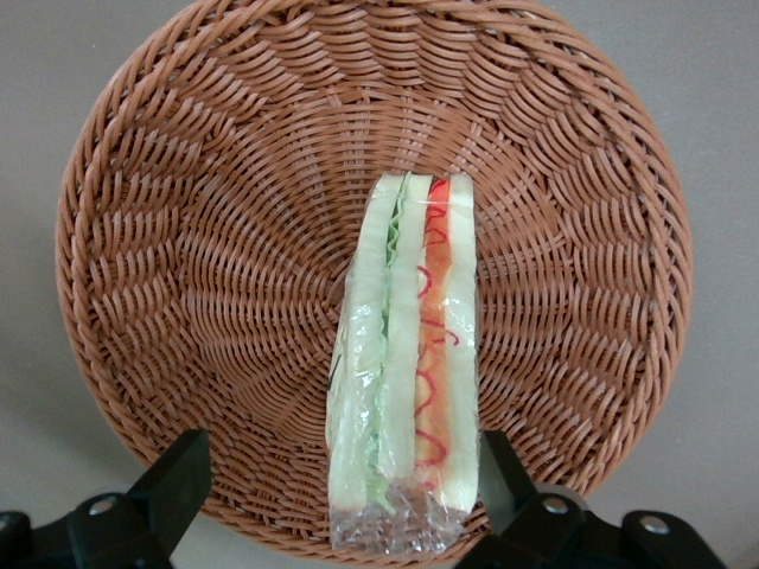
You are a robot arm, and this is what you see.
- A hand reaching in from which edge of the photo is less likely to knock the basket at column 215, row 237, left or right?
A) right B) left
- A
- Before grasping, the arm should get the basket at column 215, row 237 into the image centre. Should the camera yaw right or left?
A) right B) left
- B
